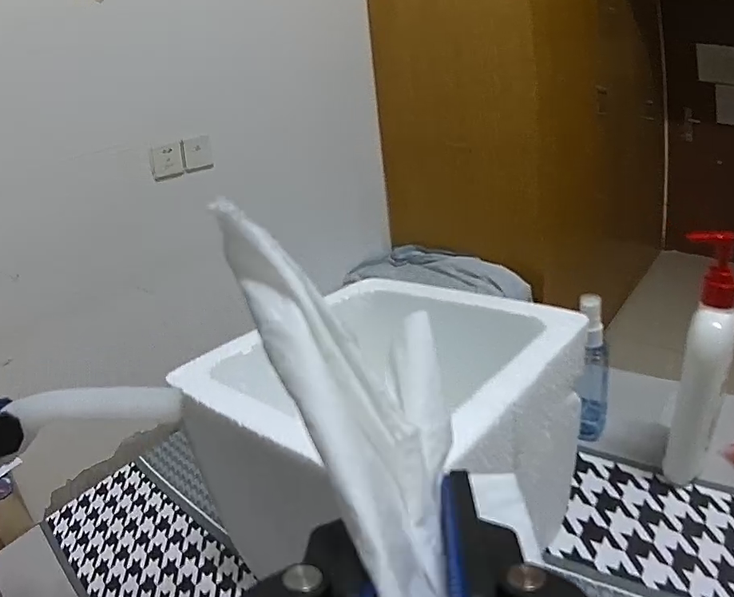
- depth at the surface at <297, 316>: 10cm
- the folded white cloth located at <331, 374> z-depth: 10cm
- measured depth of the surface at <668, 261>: 305cm
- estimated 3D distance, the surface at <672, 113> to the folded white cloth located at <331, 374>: 389cm
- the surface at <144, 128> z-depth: 106cm
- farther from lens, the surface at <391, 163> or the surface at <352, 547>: The surface at <391, 163>
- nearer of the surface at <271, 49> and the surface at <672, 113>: The surface at <271, 49>
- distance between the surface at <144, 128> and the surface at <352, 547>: 121cm
